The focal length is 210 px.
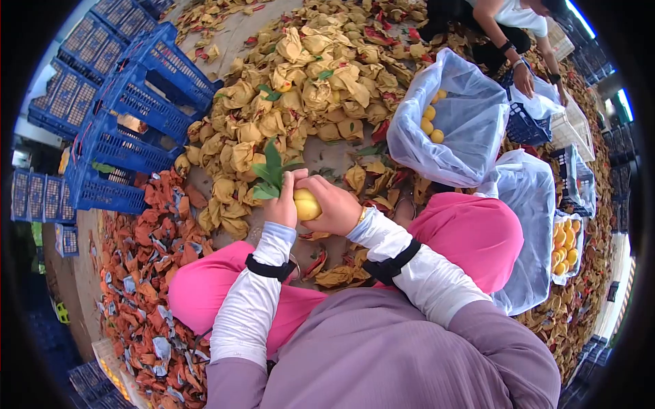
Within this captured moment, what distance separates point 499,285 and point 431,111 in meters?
0.662

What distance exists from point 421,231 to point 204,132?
898 mm

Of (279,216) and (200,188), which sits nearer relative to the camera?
(279,216)

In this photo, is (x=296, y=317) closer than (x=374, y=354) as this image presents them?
No

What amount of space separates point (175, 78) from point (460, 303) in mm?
1055

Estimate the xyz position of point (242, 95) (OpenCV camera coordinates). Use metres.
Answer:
(-0.278, -0.390, 0.596)

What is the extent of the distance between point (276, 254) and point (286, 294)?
181mm

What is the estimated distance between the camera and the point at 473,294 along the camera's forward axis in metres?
0.240

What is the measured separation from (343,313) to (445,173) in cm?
45.3

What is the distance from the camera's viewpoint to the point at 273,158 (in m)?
0.328

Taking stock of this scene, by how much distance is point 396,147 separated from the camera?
0.595 meters

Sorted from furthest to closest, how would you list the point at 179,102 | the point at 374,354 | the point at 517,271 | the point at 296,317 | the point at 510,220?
the point at 179,102 > the point at 517,271 > the point at 296,317 > the point at 510,220 > the point at 374,354

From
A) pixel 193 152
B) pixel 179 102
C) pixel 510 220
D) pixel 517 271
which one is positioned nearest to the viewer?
pixel 510 220

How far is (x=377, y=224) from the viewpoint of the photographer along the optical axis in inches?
13.63

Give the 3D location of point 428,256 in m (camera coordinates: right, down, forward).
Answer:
(0.174, 0.078, 0.315)

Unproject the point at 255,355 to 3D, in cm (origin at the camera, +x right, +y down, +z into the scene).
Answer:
(-11.5, 24.3, 27.4)

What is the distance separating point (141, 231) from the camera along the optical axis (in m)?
0.664

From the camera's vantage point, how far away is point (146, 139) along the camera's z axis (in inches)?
31.48

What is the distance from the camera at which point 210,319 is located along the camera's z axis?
1.059ft

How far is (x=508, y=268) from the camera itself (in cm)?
26.5

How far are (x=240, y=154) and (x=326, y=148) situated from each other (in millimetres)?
330

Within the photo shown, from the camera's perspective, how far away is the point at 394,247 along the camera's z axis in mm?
326

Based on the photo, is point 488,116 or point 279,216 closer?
point 279,216
